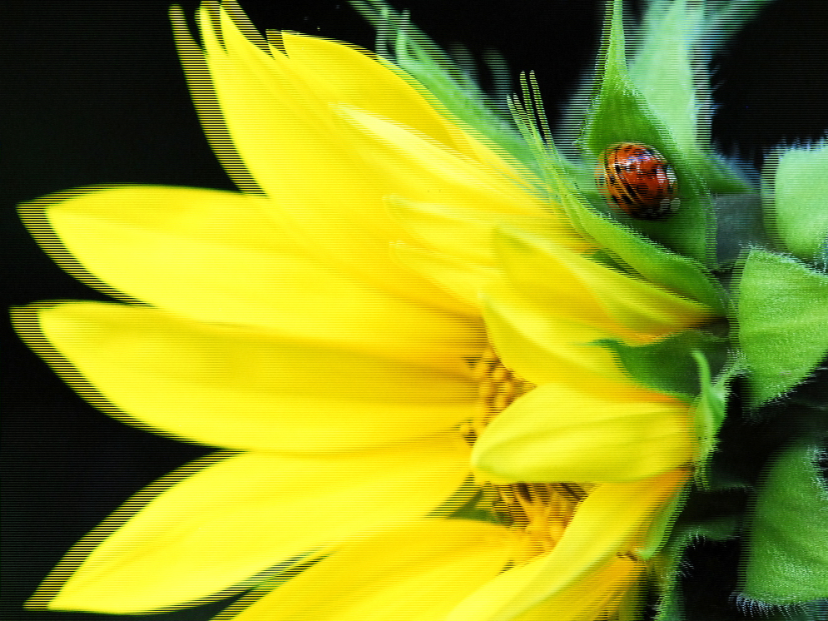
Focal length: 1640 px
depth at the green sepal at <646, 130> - 11.8 cm
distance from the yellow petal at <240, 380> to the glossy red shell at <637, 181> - 4.1 cm
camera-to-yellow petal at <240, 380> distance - 13.6 cm
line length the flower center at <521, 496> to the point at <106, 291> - 3.8 cm
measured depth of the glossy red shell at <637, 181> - 11.5 cm
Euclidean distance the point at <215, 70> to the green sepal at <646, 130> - 3.8 cm
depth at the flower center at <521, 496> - 13.0 cm
